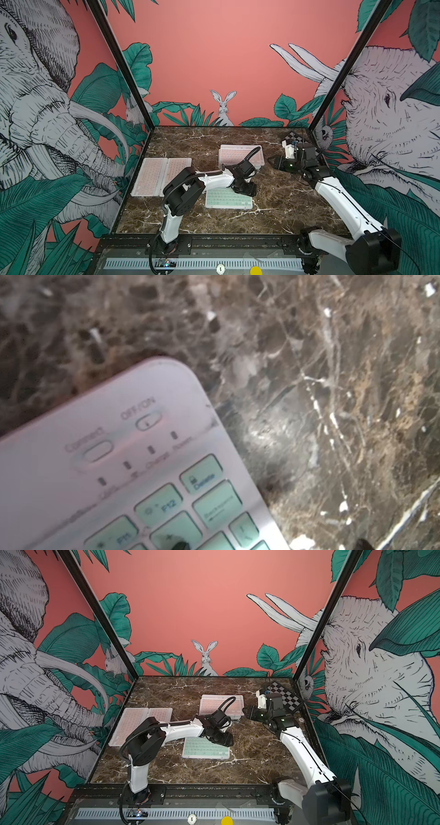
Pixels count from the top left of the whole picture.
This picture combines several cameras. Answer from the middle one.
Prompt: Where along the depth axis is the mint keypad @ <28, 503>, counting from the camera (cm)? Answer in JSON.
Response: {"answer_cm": 8.8}

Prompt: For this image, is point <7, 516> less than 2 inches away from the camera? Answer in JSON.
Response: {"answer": false}

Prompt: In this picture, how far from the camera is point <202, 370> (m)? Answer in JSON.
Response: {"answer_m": 0.092}

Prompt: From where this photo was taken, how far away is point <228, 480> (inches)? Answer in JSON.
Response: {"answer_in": 4.0}

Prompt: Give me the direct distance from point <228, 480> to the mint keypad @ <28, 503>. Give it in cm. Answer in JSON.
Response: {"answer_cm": 6.0}

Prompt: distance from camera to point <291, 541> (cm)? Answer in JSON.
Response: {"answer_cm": 12.0}

